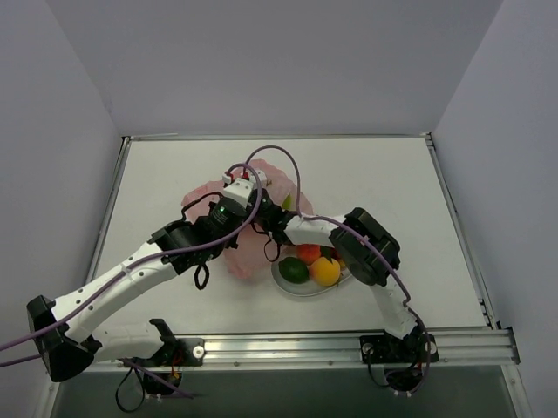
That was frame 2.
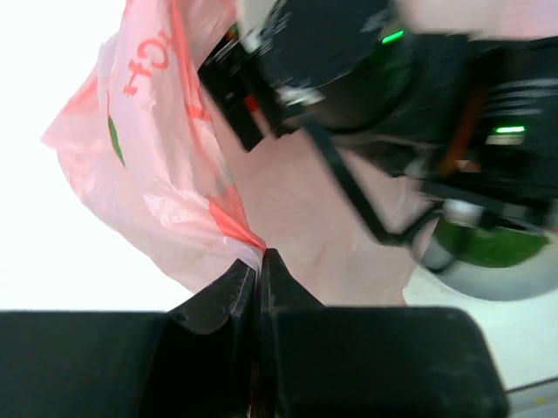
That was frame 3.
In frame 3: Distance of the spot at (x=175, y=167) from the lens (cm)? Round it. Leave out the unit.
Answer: 15
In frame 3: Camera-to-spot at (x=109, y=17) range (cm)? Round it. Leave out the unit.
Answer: 38
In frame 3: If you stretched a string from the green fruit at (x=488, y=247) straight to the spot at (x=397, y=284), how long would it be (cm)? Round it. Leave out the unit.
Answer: 10
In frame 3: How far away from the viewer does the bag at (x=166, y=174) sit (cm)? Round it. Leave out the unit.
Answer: 15
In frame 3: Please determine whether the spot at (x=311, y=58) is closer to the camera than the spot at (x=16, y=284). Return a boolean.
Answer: true
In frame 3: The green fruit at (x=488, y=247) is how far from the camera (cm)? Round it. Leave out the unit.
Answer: 34
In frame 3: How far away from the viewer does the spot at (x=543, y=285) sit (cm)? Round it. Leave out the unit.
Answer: 35
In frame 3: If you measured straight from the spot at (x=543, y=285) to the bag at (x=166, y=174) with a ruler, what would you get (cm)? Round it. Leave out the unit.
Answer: 40
